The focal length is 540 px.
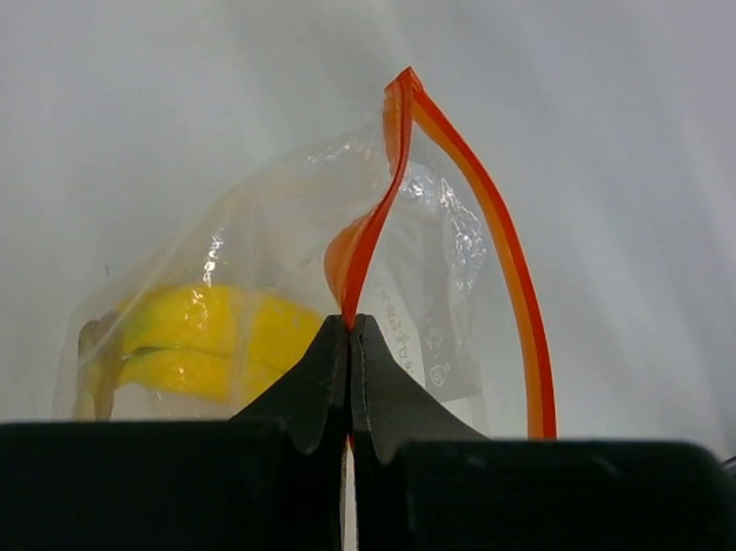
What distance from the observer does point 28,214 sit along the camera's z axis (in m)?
0.326

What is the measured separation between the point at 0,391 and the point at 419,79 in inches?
14.38

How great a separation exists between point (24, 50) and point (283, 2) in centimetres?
18.8

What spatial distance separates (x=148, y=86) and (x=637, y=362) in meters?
0.445

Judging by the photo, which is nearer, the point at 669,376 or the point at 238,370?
the point at 238,370

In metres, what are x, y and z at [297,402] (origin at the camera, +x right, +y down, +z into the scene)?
(-0.011, 0.020, 0.087)

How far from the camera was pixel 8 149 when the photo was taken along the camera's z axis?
1.078ft

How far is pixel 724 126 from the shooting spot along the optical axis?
554 mm

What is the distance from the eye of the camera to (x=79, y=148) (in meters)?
0.343

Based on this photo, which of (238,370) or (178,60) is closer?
(238,370)

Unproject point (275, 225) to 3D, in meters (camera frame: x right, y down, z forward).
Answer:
(-0.066, -0.036, 0.384)

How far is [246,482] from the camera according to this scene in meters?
0.034

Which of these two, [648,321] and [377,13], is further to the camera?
[648,321]

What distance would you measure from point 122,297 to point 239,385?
0.094 m

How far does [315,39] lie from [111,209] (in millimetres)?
202

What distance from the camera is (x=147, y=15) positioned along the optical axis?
0.372 metres

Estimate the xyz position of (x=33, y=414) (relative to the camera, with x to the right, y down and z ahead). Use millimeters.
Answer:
(-198, 83, 311)

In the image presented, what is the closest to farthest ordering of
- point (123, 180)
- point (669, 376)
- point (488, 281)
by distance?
point (123, 180) → point (488, 281) → point (669, 376)

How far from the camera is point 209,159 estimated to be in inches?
14.60

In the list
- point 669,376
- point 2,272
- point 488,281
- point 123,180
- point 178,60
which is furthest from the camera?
point 669,376

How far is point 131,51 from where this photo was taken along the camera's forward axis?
14.35 inches

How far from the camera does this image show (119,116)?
13.97 inches

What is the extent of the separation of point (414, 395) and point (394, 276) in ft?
1.043
